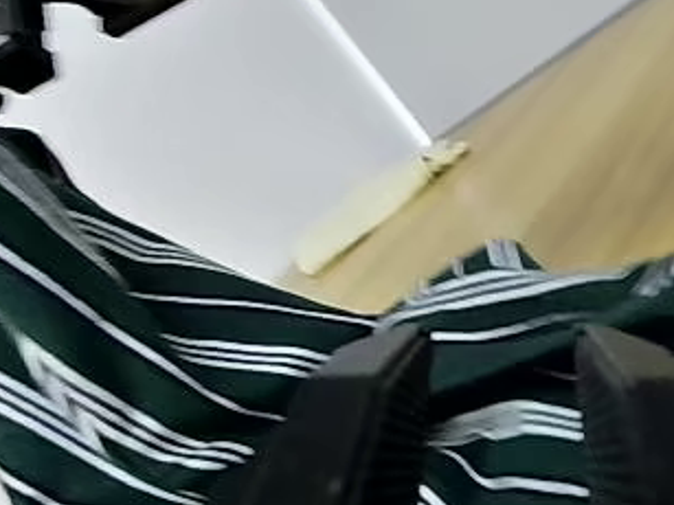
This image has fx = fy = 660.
**i need the depth for the point at (246, 143)
Answer in centimeters.**
The point at (246, 143) sits about 86.6 cm away.

**Distance of the point at (176, 183) from the lens? Answer in centimeters.**
Somewhere near 81.7 cm.

**So how far away from us is the point at (633, 374) in this picture? Answer in centimeters.**
Approximately 7.3 cm.

**whether the point at (334, 167) is farther from the viewer than the point at (391, 402)**
yep

**Pick the farther one: the point at (299, 148) or the point at (637, 345).**
Farther: the point at (299, 148)

**Any idea how far the point at (637, 345) is from the point at (176, 183)? Answer in centimeters.**
Roughly 77.1 cm.

**Can you measure the point at (391, 402) to the point at (299, 148)? Answer in centimeters.**
Somewhere around 83.6 cm.

